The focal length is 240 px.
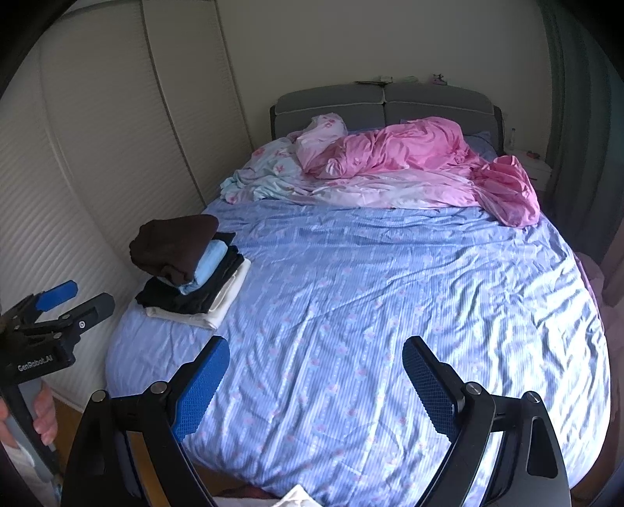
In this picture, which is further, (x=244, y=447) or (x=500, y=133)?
(x=500, y=133)

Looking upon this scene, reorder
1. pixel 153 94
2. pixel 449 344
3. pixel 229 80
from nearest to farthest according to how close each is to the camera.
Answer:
pixel 449 344 < pixel 153 94 < pixel 229 80

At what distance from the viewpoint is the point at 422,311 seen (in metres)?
0.522

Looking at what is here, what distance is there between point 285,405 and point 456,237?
644 mm

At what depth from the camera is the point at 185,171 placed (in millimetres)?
1530

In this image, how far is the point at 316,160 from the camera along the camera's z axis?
3.309 feet

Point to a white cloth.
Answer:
(297,496)

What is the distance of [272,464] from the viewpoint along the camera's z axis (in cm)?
36.1

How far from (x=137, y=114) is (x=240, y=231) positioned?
1.234 m

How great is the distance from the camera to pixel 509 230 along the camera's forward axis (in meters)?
0.616

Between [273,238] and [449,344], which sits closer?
[449,344]

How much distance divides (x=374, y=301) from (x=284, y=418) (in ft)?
1.113

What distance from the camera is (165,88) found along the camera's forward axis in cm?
110.5

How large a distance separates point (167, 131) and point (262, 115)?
1023 millimetres

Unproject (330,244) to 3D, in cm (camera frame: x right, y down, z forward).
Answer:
(4.5, -7.1, 72.6)

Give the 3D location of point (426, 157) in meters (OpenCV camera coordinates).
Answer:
(0.464, -0.464, 0.857)

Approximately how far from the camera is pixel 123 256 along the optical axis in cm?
112.6

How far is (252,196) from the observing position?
1033 mm
